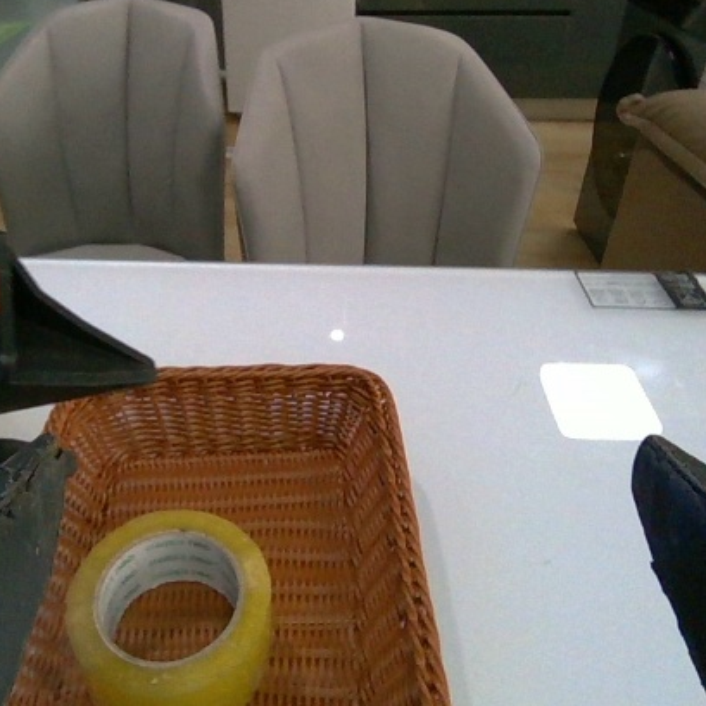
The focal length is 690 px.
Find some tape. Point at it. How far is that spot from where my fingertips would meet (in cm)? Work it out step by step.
Where the fingertips would meet: pixel (346, 454), depth ≈ 10.0 cm
Tape: pixel (166, 546), depth ≈ 40.9 cm
Forward = object depth - fingertip depth = 40.9 - 10.0 = 30.9 cm
Right of the fingertips ≈ -8.3 cm
Down from the fingertips ≈ 12.4 cm
Distance = √(forward² + right² + down²) = √(30.9² + (-8.3)² + 12.4²) = 34.3 cm
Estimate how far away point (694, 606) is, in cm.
8.6
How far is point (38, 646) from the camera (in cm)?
39.7
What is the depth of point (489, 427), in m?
0.584
